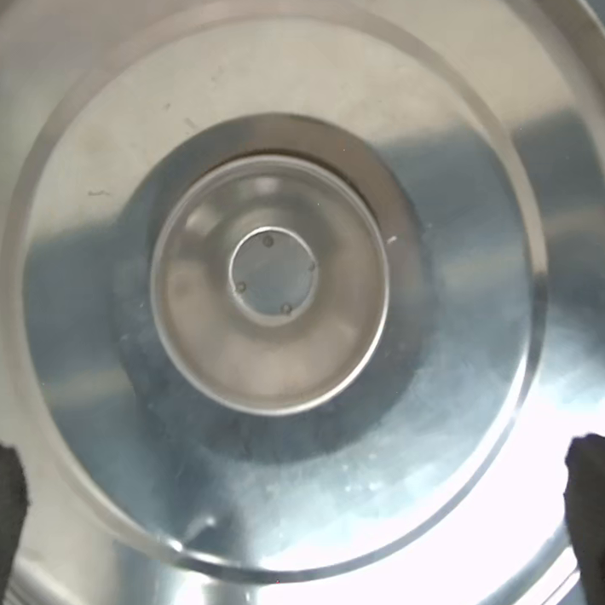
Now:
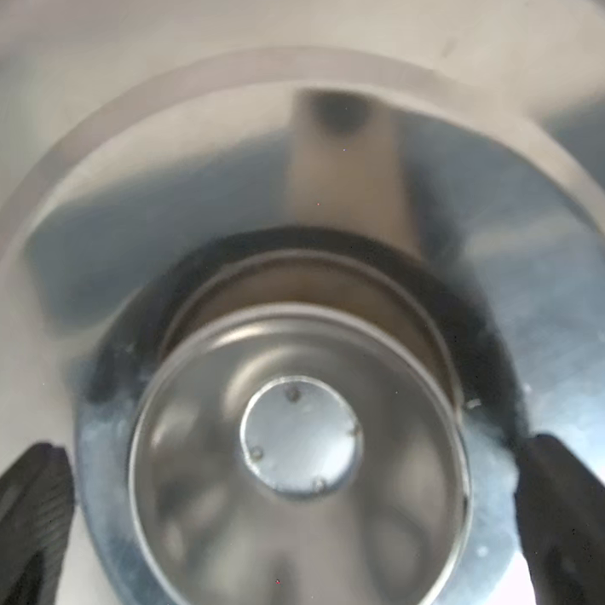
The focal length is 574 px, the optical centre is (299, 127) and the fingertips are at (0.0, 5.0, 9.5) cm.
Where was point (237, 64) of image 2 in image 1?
[235, 7]
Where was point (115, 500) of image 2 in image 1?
[139, 319]
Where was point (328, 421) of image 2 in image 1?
[294, 260]
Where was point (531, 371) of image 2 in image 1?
[433, 215]
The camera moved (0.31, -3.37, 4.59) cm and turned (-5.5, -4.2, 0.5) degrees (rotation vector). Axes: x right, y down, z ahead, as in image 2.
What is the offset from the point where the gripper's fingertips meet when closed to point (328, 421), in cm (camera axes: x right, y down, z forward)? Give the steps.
Same point in image 1: (294, 260)
Lens distortion: small
Corrected for the turn = (294, 260) rotated by (5.5, 4.2, -0.5) degrees = (337, 203)
Disparity in y = 203 − 421 = -218 px
Pixels from centre = 203 − 127 = 76 px
Depth = (focal length × move down − pixels from centre × move ahead) / disparity = (574 × (-3.37) − 76 × 4.59) / (-218) = (-1934.38 − 348.84) / (-218) = -2283.22 / (-218) = 10.5 cm
Right of the camera ≈ 0.5 cm
Down from the camera ≈ 5.0 cm
Offset = (right, down, depth) − fingertips = (0.5, 5.0, 10.5) − (0.0, 5.0, 9.5) = (0.5, 0.0, 1.0) cm
Between the fingers? maybe
